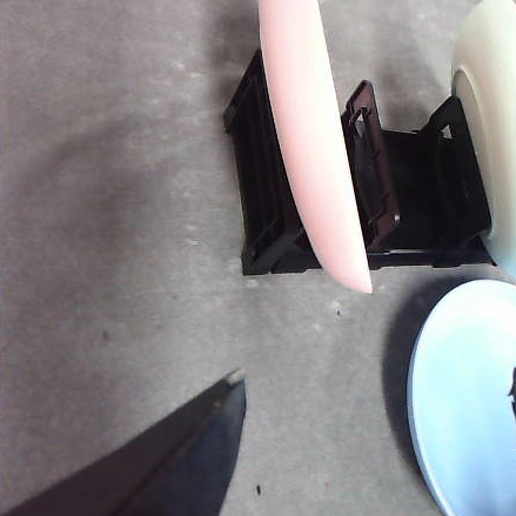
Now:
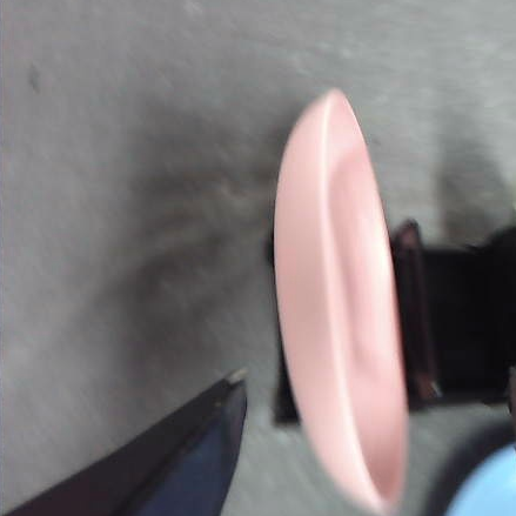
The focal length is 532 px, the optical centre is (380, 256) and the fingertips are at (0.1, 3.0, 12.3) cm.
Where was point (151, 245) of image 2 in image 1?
[112, 109]
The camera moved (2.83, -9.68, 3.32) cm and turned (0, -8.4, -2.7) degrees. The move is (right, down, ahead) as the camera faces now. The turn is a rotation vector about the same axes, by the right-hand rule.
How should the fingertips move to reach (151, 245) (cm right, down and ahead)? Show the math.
In image 1: (112, 109)
Lens distortion: small
Without the rotation = (112, 109) rotated by (0, 8.4, 2.7) degrees = (210, 108)
Shift in y = 108 - 245 = -137 px
Pixels from centre = 108 - 256 = -148 px
Depth = (focal length × move down - pixels from centre × move ahead) / shift = (532 × (-9.68) - (-148) × 3.32) / (-137) = (-5149.76 - (-491.36)) / (-137) = -4658.4 / (-137) = 34.0 cm
Right of the camera = (x - centre x) × depth / focal length = (151 - 380) × 34.0 / 532 = -14.6 cm
Down from the camera = (y - centre y) × depth / focal length = (245 - 256) × 34.0 / 532 = -0.7 cm
From the fingertips = (right, down, depth) - fingertips = (-14.6, -0.7, 34.0) - (0.1, 3.0, 12.3) = (-14.7, -3.7, 21.7) cm
Would the fingertips close on that exact spot? no
